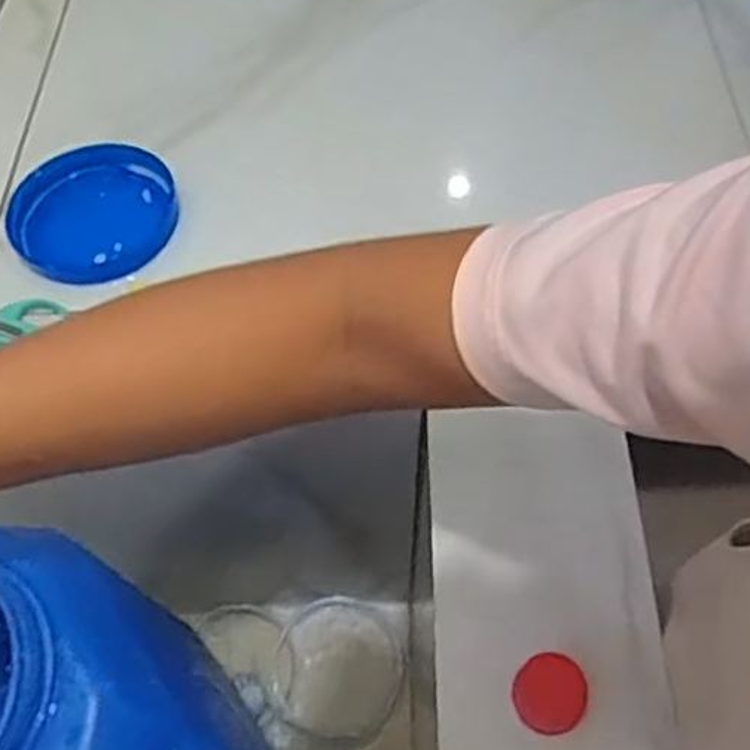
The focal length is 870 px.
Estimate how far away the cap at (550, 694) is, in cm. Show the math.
Edge pixels: (550, 651), (550, 736)
Actual span ~ 4.6 cm
Span in pixels = 736 - 651 = 85 px
Depth = focal length * actual span / span in pixels = 870 * 4.6 / 85 = 47.1 cm
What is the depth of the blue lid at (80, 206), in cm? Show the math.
Edge pixels: (5, 213), (178, 213)
Actual span ~ 13.1 cm
Span in pixels = 178 - 5 = 173 px
Depth = focal length * actual span / span in pixels = 870 * 13.1 / 173 = 65.9 cm
